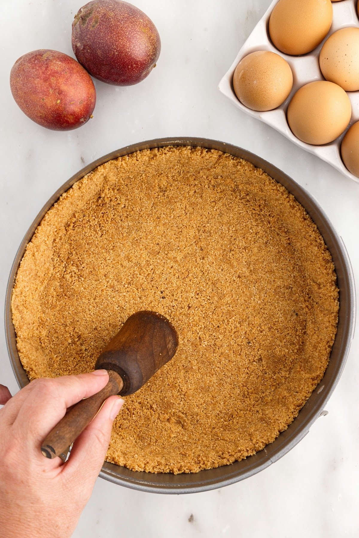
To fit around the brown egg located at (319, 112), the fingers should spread 43 millimeters.
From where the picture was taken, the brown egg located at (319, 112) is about 447 millimeters away.
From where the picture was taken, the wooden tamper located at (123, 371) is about 425 millimeters away.
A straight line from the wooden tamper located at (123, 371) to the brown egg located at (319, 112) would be 222 millimeters long.
